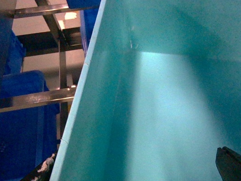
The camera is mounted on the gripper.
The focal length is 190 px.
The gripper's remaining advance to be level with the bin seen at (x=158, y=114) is 10.6 centimetres.
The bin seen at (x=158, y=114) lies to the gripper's right.
